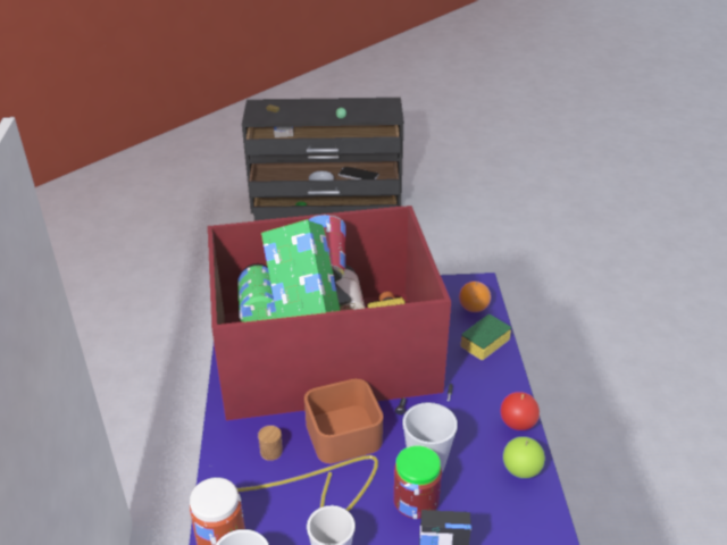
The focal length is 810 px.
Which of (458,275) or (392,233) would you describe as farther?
(458,275)

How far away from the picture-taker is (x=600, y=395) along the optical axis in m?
2.68

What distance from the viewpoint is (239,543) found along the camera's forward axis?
3.858 ft

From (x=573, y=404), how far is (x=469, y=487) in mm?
1400

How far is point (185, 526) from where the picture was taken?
2279mm

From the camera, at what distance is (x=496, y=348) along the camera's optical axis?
1.59 meters

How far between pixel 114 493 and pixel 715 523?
1644mm

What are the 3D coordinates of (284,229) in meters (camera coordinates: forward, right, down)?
(1.411, -0.137, -0.074)

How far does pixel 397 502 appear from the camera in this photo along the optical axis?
1.29m

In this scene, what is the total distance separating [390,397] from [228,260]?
41.7 cm

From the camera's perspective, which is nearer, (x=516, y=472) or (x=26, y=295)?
(x=516, y=472)

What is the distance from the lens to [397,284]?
171.1 centimetres

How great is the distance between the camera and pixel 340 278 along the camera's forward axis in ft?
4.92

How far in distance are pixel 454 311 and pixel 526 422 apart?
35.0cm

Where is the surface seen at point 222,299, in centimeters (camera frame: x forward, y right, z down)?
(165.4, -28.8, 5.4)

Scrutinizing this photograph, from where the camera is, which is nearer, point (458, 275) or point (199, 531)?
point (199, 531)

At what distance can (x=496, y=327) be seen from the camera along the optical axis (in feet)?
5.24
